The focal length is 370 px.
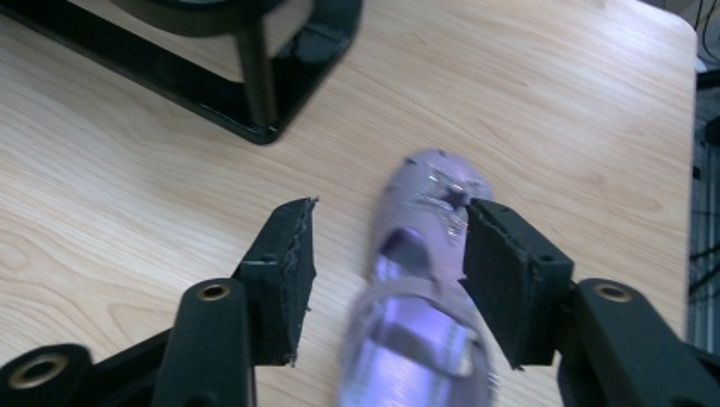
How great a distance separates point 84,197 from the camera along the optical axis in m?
0.215

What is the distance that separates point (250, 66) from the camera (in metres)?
0.193

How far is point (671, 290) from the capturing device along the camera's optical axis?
0.745 ft

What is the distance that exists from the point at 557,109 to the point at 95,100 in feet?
1.094

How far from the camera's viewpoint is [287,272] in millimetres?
76

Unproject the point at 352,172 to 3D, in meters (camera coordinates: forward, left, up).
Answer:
(0.242, 0.004, 0.021)

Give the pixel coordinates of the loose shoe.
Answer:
(420, 287)

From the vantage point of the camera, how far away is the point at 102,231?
0.681ft

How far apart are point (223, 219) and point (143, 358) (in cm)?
16.2

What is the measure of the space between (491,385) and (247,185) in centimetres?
17.0

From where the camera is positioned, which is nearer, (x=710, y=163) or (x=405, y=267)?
(x=405, y=267)

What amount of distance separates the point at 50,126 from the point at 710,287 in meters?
1.316

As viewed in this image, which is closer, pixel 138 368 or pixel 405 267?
pixel 138 368

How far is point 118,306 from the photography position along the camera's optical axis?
0.192 metres

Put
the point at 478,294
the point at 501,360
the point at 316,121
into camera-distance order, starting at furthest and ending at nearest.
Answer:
the point at 316,121 > the point at 501,360 > the point at 478,294

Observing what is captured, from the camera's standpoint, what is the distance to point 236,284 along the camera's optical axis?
0.071 meters

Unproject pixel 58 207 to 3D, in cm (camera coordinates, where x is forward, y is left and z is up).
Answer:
(21.1, 17.3, -0.2)

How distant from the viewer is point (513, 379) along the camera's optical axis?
0.197 metres
